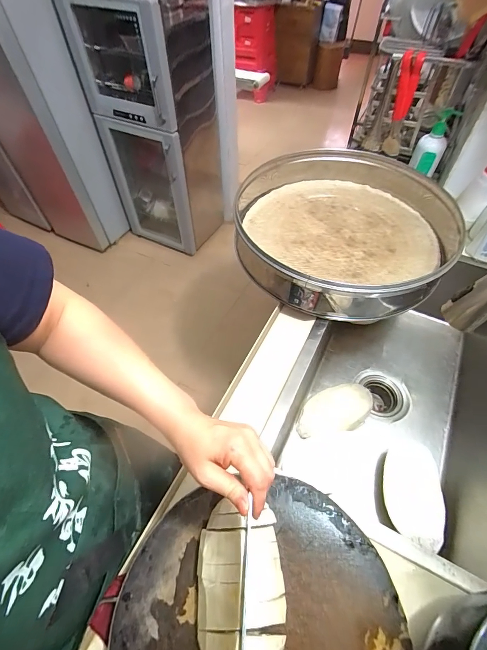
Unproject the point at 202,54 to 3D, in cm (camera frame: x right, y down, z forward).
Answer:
(-25.7, -167.5, 195.9)

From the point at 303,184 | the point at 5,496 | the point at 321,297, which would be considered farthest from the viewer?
the point at 303,184

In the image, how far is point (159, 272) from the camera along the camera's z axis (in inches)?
74.97

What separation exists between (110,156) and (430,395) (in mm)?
1769

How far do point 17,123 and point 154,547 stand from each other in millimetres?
1749

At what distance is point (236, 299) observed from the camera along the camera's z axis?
163.8 cm

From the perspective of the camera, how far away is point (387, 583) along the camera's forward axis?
387mm

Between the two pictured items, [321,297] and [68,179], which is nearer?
[321,297]

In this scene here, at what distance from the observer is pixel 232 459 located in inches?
12.26

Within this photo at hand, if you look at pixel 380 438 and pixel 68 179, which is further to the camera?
pixel 68 179

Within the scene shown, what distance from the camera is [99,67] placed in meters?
1.42

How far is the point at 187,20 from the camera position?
1762mm

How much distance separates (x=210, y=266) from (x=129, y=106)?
80.6 cm

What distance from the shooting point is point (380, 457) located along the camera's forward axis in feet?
2.24

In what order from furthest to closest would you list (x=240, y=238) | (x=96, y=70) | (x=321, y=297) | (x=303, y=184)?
(x=96, y=70)
(x=303, y=184)
(x=240, y=238)
(x=321, y=297)

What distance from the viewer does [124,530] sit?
0.41m

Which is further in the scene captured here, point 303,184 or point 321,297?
point 303,184

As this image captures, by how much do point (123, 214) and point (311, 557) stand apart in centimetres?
192.8

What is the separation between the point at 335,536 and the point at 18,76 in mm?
1753

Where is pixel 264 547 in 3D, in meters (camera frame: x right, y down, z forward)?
(0.026, 0.271, 0.384)

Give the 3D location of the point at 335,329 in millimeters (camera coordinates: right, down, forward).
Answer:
(254, 12, 878)

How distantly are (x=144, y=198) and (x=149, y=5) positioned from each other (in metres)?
0.94

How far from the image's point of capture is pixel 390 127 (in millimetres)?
817
